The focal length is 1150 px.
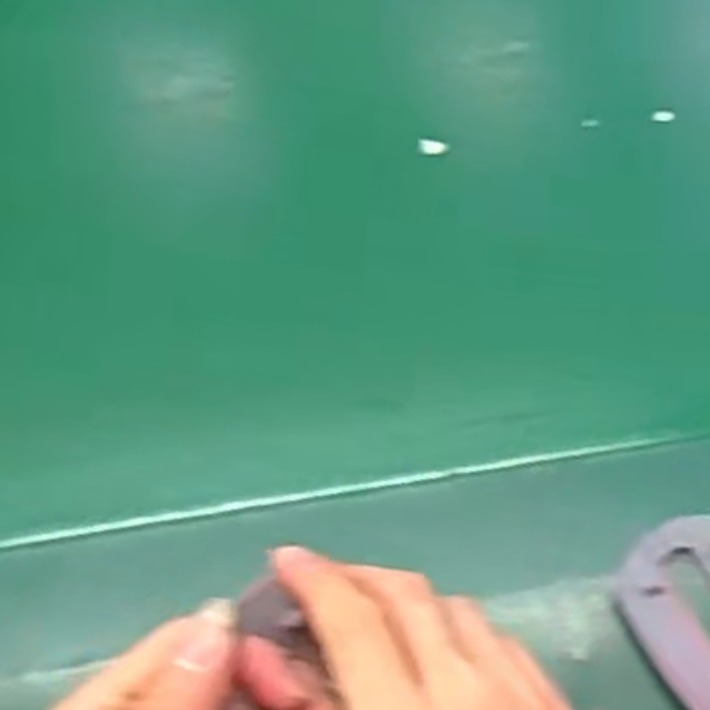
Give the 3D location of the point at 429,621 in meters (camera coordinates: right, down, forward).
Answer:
(0.024, 0.083, 0.359)

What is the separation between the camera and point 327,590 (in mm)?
361

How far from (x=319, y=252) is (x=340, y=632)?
961mm

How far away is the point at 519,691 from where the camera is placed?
34.9cm

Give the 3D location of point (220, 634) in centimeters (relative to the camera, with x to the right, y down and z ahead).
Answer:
(-3.8, 8.2, 35.1)

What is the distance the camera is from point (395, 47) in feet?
3.885

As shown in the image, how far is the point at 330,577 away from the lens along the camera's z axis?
14.42 inches

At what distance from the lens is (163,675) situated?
1.155 feet

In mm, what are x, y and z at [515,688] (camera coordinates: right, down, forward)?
(50, 102, 349)

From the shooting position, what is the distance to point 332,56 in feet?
3.962

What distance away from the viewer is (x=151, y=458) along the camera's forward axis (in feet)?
4.341

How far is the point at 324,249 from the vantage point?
1284mm

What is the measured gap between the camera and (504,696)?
343 millimetres
